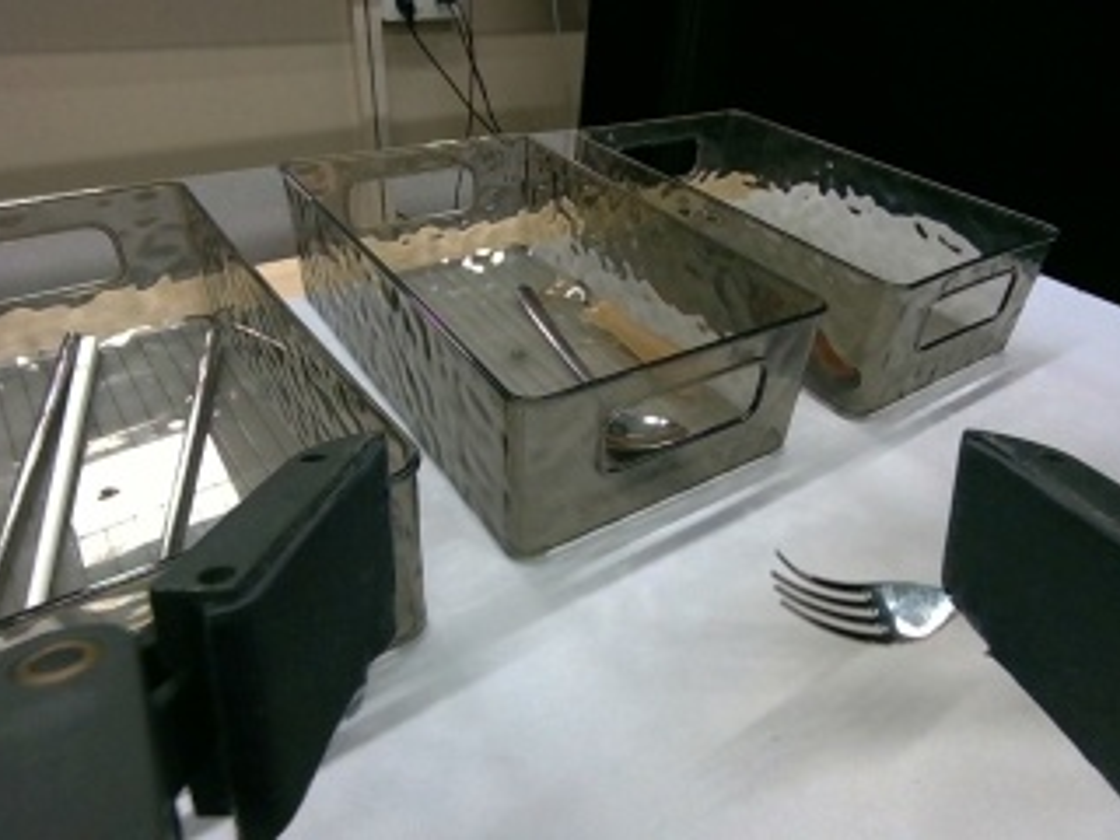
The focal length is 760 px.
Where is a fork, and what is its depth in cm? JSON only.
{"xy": [883, 610], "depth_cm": 27.8}
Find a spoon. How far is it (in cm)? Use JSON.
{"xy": [642, 432], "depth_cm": 32.7}
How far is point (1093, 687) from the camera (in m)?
0.078
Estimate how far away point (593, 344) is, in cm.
42.2
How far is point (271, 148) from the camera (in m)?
1.206
